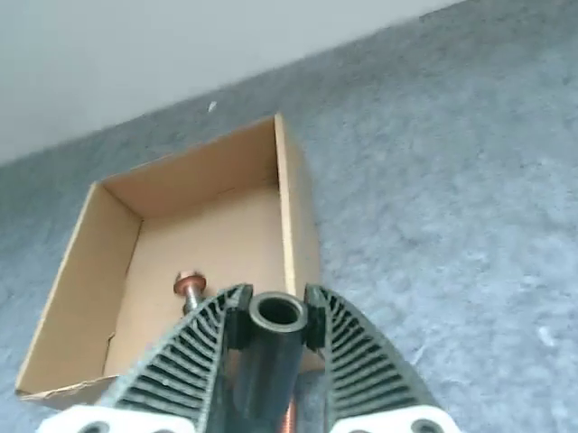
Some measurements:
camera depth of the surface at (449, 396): 181 mm
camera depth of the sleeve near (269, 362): 111 mm
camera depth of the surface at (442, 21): 361 mm
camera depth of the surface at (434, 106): 299 mm
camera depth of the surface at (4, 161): 538 mm
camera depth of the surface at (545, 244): 206 mm
